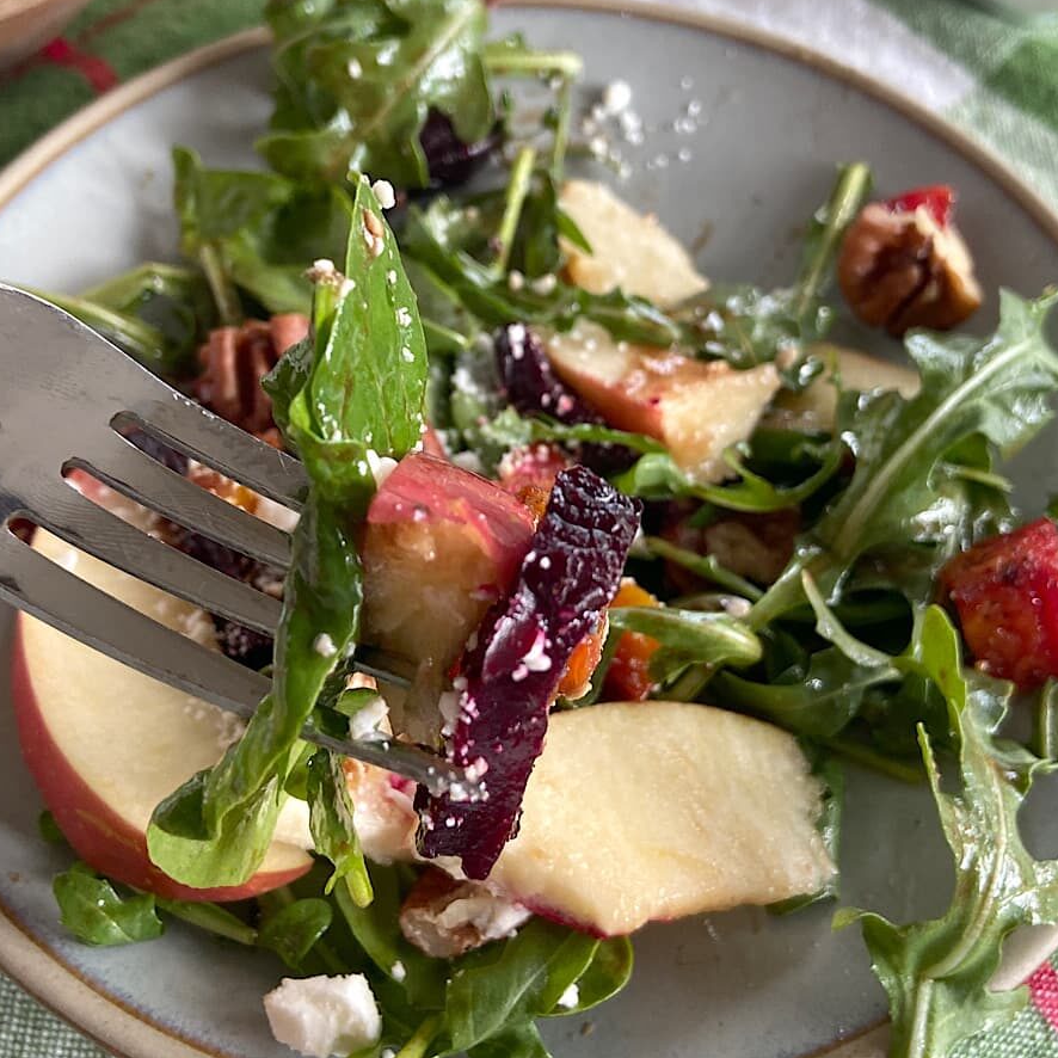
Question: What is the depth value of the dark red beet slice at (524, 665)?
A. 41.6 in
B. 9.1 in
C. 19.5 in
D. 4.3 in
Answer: B. 9.1 in

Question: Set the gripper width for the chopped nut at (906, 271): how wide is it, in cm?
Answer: 1.8 cm

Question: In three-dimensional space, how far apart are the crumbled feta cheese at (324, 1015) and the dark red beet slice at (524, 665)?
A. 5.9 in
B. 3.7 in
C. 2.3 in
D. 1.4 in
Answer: C. 2.3 in

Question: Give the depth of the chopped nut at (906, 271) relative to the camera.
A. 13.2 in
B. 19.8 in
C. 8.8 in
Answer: A. 13.2 in

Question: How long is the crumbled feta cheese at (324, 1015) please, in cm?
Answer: 1.3 cm

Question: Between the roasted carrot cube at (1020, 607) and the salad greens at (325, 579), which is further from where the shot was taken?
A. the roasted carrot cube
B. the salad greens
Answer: A. the roasted carrot cube

